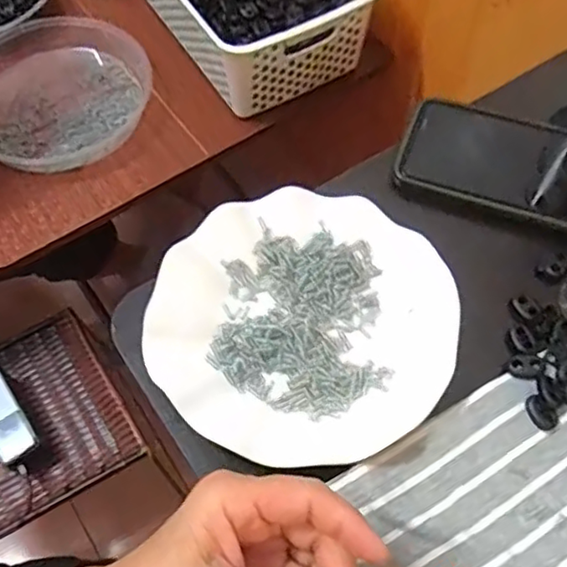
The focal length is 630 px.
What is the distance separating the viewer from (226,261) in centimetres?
41.9

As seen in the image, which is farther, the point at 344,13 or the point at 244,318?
the point at 344,13

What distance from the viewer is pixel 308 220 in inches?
17.01

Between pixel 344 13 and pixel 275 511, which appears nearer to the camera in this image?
pixel 275 511

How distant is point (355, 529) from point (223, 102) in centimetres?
63.7

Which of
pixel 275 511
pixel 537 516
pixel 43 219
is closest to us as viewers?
pixel 275 511

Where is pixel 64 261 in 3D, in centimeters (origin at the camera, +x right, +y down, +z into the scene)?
(-35.4, -3.4, 101.1)

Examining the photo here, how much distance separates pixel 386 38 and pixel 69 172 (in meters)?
0.422

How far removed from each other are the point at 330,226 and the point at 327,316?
0.064 metres

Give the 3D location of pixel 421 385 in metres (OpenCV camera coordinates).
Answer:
(0.080, 0.060, 0.370)

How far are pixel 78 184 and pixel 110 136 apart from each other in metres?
0.070

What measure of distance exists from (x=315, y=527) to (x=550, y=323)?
215 millimetres

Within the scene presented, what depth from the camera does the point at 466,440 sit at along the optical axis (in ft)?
1.207

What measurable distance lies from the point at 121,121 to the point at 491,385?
57.1 cm

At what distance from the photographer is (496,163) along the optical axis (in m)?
0.615

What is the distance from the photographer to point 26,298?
1.016m

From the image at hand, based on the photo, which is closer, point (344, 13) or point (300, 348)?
point (300, 348)

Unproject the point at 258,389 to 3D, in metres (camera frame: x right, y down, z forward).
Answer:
(-0.016, 0.064, 0.380)

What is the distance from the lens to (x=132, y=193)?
73.6 cm

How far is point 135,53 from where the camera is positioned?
2.743 feet

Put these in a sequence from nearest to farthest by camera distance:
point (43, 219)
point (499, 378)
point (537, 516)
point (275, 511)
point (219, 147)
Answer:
point (275, 511)
point (537, 516)
point (499, 378)
point (43, 219)
point (219, 147)

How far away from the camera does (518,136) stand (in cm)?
59.9

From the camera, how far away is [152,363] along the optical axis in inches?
14.37
